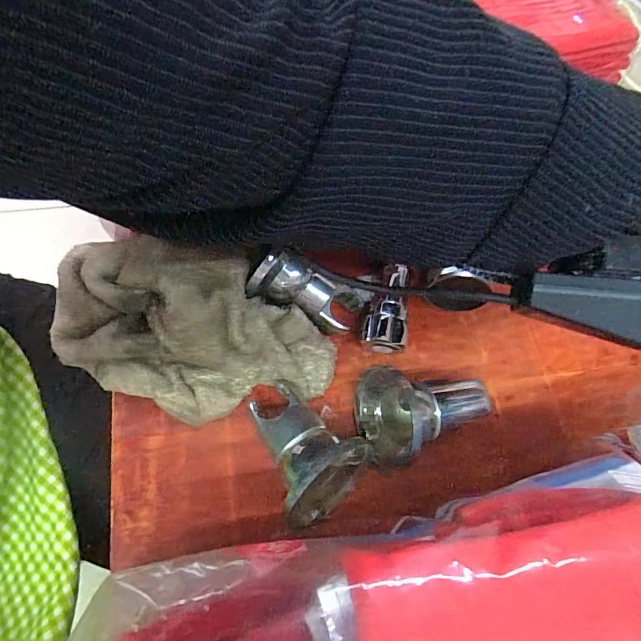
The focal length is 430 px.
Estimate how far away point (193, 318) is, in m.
0.251
